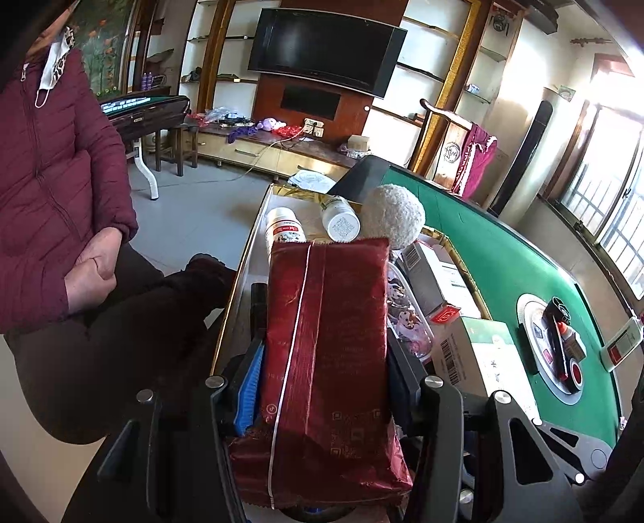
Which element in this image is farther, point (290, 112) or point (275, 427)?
point (290, 112)

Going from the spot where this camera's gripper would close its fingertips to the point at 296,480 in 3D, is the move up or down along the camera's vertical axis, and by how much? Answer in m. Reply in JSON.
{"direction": "down", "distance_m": 0.042}

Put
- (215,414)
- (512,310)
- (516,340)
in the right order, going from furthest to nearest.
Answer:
1. (512,310)
2. (516,340)
3. (215,414)

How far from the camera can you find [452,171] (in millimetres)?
977

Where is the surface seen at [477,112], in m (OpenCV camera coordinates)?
(1.206, -1.258, 1.348)

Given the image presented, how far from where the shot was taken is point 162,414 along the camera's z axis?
6.1 cm

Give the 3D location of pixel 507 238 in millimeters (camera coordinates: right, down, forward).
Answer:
(472, -89, 500)

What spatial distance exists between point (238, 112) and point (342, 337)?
2.475m

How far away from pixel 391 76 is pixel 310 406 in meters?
2.150

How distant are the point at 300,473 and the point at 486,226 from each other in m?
0.612

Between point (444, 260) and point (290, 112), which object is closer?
point (444, 260)

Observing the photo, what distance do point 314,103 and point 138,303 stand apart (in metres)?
2.042

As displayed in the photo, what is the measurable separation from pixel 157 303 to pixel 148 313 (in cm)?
2.5

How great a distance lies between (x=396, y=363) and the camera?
89mm

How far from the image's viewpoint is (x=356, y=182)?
1.360 feet

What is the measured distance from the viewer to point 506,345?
14.8 cm

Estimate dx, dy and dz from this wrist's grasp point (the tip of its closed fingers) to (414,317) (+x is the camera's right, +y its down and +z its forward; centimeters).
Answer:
(6.6, -0.3, 3.7)

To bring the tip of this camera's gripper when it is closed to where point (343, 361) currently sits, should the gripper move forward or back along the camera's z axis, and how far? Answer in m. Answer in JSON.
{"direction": "back", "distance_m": 0.038}

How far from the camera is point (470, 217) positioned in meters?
0.501

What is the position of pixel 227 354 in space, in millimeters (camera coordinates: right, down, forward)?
(-51, 43, 119)

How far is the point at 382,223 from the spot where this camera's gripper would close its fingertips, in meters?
0.121

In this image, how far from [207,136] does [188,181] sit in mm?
458

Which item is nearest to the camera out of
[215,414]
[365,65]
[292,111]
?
[215,414]

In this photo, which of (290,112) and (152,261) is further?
(290,112)

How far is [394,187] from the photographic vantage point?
0.687 ft

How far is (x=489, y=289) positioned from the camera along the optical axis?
0.303 meters

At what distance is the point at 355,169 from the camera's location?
1.535ft
